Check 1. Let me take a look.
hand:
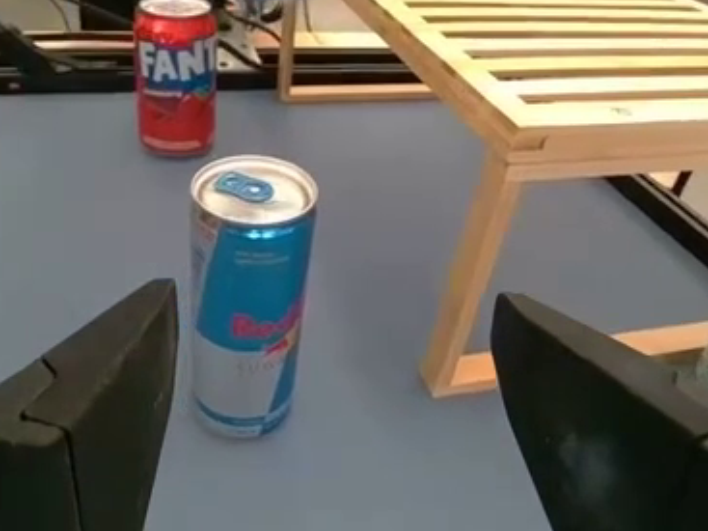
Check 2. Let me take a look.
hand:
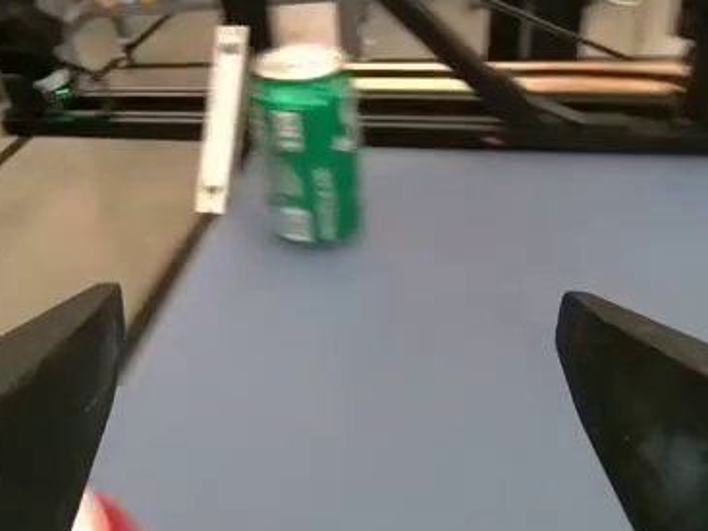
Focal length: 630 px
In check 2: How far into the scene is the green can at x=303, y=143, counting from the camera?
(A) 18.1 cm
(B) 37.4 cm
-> B
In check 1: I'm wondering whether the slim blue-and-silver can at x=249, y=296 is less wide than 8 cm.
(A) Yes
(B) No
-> A
